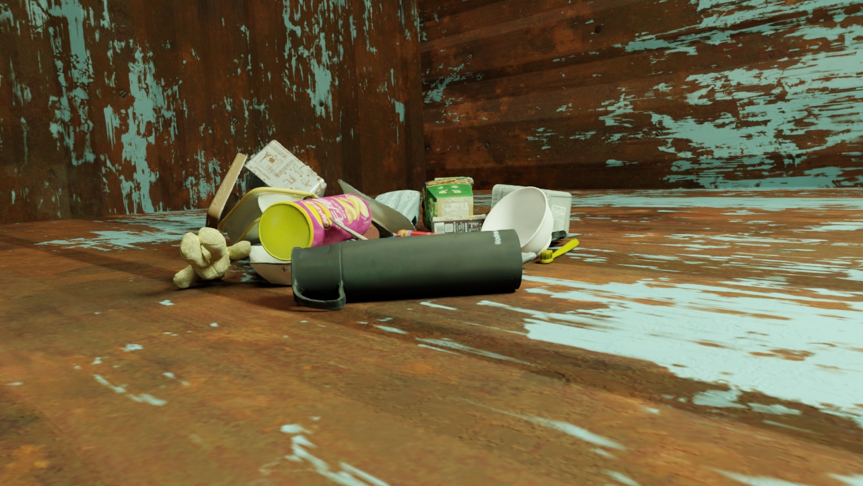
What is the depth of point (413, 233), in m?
0.820
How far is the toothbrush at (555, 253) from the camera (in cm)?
93.6
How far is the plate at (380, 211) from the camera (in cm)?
113.0
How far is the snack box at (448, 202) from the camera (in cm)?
132.9
